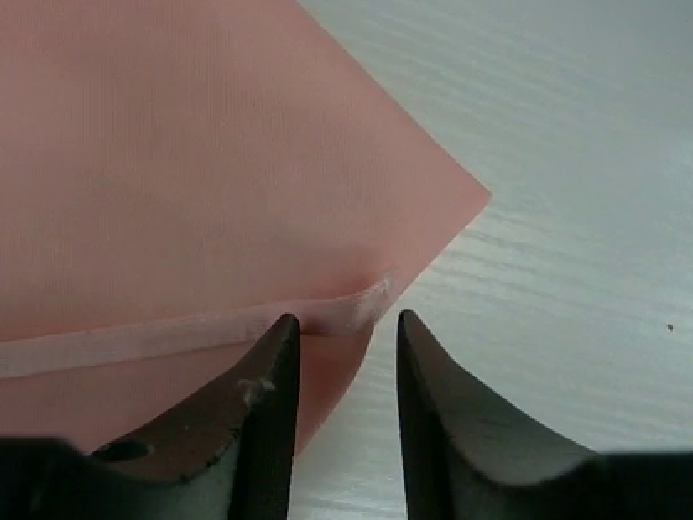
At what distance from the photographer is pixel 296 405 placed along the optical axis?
0.135 metres

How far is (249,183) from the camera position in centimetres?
16.5

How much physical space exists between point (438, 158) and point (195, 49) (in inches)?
2.75

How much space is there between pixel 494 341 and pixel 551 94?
73 mm

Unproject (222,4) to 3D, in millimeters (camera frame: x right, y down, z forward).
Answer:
(-32, -65, 165)

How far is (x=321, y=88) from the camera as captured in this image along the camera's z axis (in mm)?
171

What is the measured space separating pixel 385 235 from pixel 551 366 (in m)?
0.062

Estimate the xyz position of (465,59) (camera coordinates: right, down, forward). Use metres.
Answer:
(0.033, -0.056, 0.183)

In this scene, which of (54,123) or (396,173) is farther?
(396,173)

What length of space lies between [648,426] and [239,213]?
0.134 meters

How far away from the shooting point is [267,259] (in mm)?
166

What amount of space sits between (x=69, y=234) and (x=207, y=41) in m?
0.058

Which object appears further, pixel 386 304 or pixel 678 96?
pixel 678 96

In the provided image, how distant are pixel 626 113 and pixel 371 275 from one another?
9.5 centimetres

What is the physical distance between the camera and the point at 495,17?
7.33 inches

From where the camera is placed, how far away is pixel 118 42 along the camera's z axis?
15.8cm

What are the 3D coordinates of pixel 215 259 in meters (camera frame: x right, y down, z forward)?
(-0.032, 0.000, 0.163)

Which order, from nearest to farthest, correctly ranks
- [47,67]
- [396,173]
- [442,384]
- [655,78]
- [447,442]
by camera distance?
1. [447,442]
2. [442,384]
3. [47,67]
4. [396,173]
5. [655,78]

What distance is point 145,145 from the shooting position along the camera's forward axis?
159 mm

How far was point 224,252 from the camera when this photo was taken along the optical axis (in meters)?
0.163

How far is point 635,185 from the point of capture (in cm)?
19.6

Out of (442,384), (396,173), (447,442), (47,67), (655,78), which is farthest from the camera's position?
(655,78)

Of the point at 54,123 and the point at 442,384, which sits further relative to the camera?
the point at 54,123
